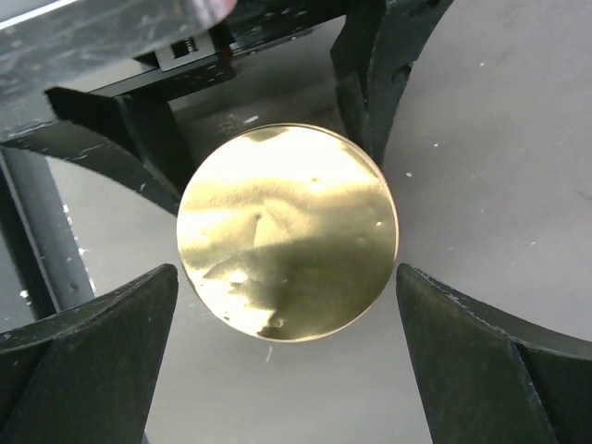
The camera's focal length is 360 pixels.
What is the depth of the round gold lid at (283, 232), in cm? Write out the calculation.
True size ≈ 8.1 cm
Endpoints: (177, 232), (397, 232)
Size in pixels = 397 − 177 = 220 px
Distance = focal length × true size ÷ size in pixels = 360 × 8.1 ÷ 220 = 13.3 cm
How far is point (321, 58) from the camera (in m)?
0.19
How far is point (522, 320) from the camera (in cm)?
9.2
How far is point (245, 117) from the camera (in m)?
0.20
